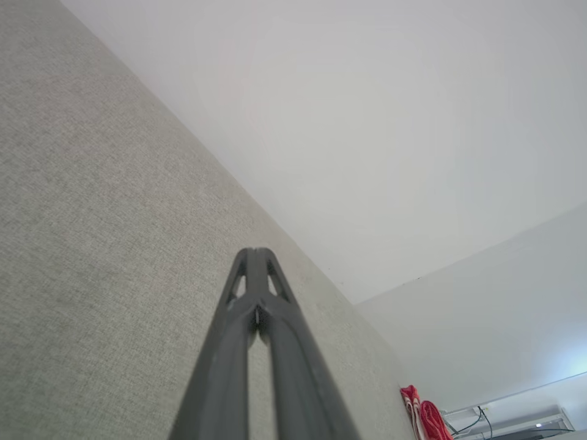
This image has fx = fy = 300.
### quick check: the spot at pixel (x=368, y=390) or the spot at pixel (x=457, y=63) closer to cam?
spot at pixel (x=368, y=390)

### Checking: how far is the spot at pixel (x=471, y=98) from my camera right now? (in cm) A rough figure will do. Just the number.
53

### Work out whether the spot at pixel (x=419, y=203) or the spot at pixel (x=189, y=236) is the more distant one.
spot at pixel (x=419, y=203)

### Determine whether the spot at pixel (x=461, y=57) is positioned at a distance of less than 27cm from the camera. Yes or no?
No

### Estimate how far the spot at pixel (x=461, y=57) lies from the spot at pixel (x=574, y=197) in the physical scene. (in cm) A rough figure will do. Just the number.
46

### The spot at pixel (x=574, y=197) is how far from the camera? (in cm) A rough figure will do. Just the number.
71

